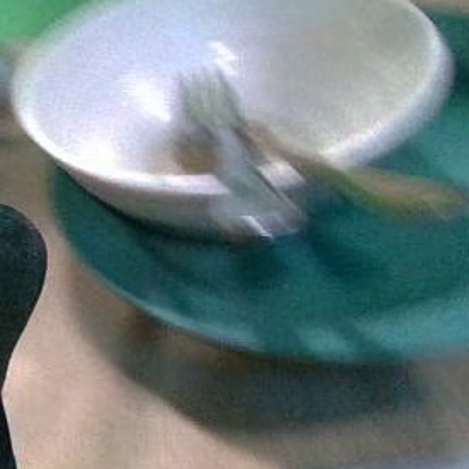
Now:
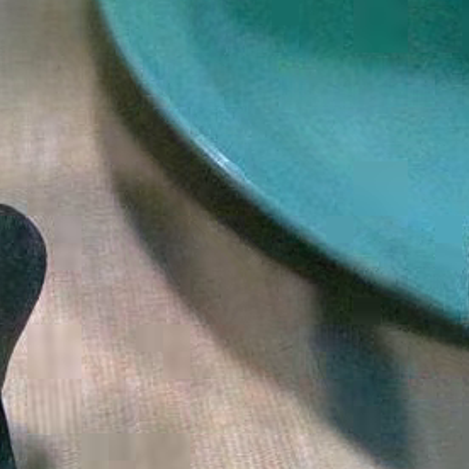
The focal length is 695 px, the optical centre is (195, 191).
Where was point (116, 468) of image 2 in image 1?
[44, 429]
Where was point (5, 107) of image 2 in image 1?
hidden
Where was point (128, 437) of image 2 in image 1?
[53, 413]
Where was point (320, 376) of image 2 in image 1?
[169, 374]
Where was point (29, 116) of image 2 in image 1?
hidden
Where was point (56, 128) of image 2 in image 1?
hidden
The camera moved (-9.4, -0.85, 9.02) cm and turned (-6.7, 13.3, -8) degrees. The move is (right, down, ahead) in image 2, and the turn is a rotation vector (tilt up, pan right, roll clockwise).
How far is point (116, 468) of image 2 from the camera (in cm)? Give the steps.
Same point in image 1: (44, 429)
Lens distortion: small
With the camera's turn undone = (44, 429) rotated by (6.7, -13.3, 8) degrees = (-158, 322)
Disparity in x = -158 - 116 = -274 px
Pixels from centre = -158 - 195 = -353 px
Depth = (focal length · move right - pixels from centre · move ahead) / disparity = (695 · (-9.4) - (-353) · 9.02) / (-274) = (-6533 - (-3184.06)) / (-274) = -3348.94 / (-274) = 12.2 cm
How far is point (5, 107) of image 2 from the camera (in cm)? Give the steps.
Same point in image 1: hidden, so can't triangulate
Depth ≈ 17.9 cm
